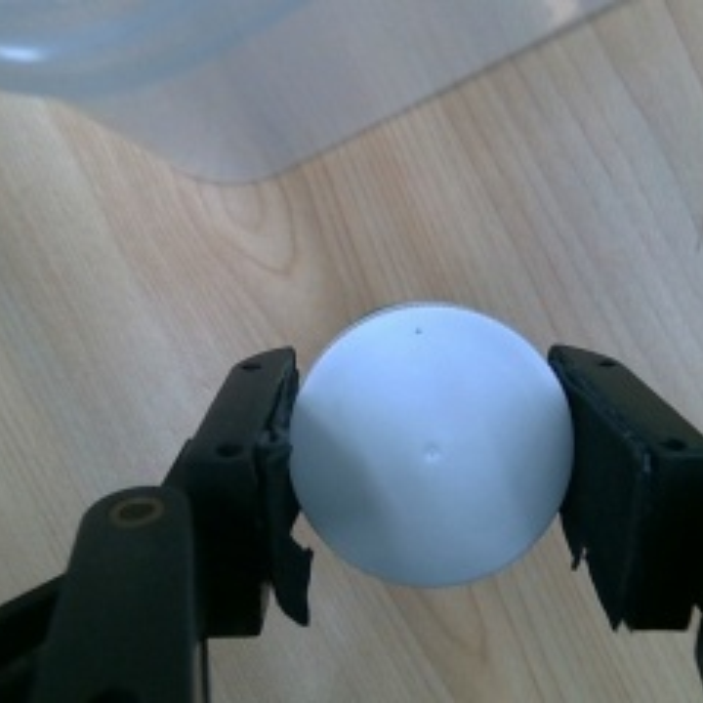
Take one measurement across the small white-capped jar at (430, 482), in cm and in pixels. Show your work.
Real size ≈ 3.9 cm
Endpoints: (430, 306), (430, 587)
Size in pixels = 587 − 306 = 281 px
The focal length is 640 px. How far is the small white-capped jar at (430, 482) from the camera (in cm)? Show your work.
Depth = focal length × real size / size in pixels = 640 × 3.9 / 281 = 8.9 cm
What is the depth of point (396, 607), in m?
0.170
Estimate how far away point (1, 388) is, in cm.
16.5
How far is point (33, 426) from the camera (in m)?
0.165
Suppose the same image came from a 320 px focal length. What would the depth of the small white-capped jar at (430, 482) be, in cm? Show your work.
Depth = focal length × real size / size in pixels = 320 × 3.9 / 281 = 4.4 cm
